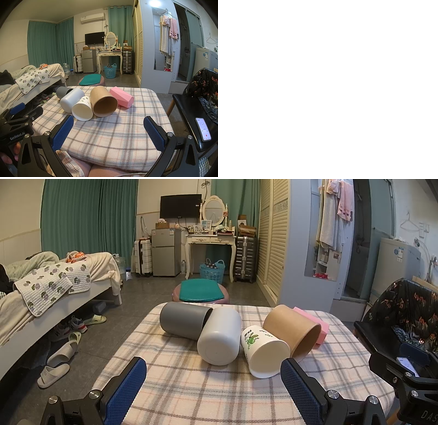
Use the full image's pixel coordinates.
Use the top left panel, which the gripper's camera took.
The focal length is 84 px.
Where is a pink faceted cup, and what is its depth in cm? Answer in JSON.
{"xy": [121, 99], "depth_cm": 31.4}
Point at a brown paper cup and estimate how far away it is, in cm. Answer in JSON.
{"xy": [104, 101], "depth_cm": 33.2}
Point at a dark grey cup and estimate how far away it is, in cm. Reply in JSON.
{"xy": [62, 92], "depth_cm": 35.3}
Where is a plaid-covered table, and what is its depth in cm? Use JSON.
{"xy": [122, 129], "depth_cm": 23.8}
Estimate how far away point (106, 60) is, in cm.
268.1
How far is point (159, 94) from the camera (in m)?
1.410
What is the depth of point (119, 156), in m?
0.159
